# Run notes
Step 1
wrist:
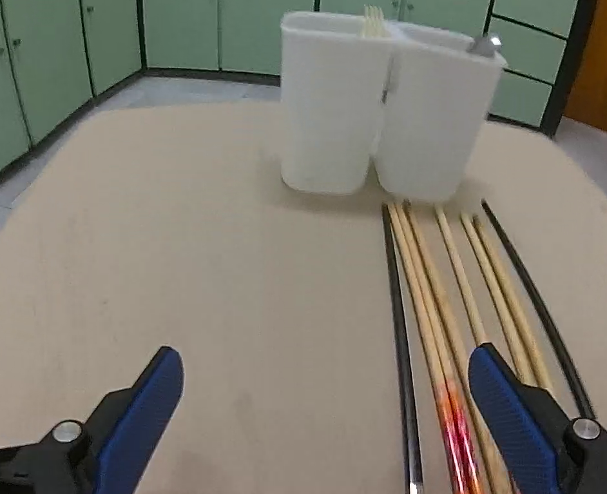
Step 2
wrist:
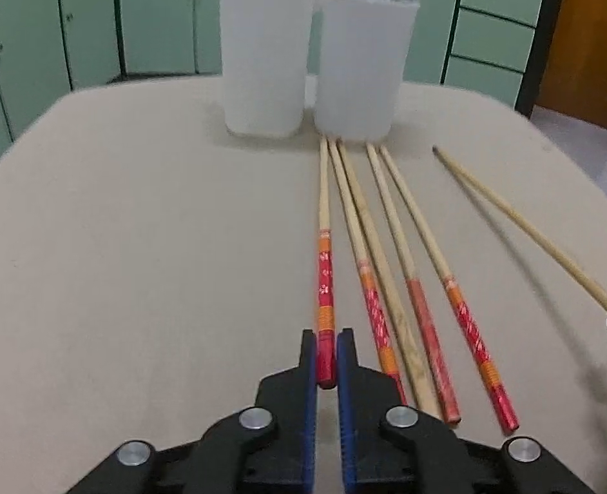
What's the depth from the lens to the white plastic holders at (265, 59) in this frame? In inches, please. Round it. Roughly 11 inches.
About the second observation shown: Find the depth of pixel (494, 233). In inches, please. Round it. Roughly 10 inches.
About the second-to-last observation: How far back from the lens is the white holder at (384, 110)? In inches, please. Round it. Roughly 10 inches.
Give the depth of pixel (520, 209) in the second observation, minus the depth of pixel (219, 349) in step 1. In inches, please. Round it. 3 inches.
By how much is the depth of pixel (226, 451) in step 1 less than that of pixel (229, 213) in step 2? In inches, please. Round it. 3 inches.
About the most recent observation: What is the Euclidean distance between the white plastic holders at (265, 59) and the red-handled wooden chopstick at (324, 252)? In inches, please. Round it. Roughly 7 inches.
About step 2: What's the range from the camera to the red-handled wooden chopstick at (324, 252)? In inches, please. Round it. Roughly 8 inches.
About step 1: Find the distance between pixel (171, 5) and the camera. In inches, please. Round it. Roughly 65 inches.
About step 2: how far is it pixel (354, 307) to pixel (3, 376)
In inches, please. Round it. Roughly 7 inches.
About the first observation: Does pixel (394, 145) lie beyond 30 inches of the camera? No.
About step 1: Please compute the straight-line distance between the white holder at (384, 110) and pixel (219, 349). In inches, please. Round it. Roughly 7 inches.
